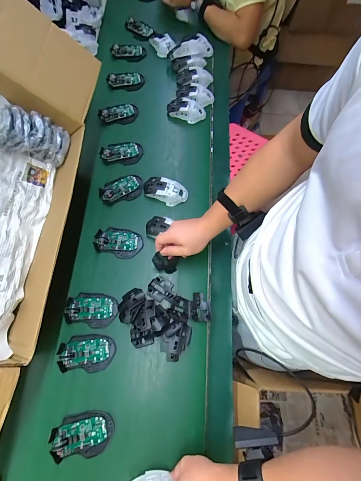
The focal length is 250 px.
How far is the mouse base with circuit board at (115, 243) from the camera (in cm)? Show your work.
Edge pixels: (94, 237), (143, 246)
Actual size ≈ 12.3 cm
Size in the image = sqrt((143 - 94)^2 + (246 - 237)^2) = 50 px
Distance from the camera = focal length * actual size / size in the image = 250 * 12.3 / 50 = 61.5 cm
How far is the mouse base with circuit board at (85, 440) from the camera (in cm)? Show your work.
Edge pixels: (48, 442), (114, 430)
Actual size ≈ 13.0 cm
Size in the image = sqrt((114 - 48)^2 + (442 - 430)^2) = 67 px
Distance from the camera = focal length * actual size / size in the image = 250 * 13.0 / 67 = 48.5 cm
